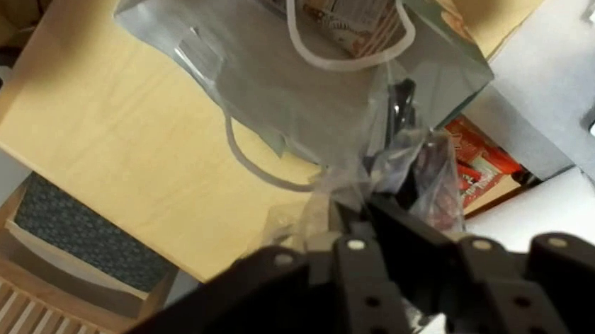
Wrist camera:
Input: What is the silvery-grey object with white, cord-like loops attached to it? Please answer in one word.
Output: Bag
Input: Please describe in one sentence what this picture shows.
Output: A black gripper holds a clear plastic bag with dark contents above a light wooden surface, on which a silvery-grey bag with white handles lies.
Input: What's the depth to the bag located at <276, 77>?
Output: The image puts the bag located at <276, 77> at a depth of 40.9cm.
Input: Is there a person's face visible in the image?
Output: No, there is not.
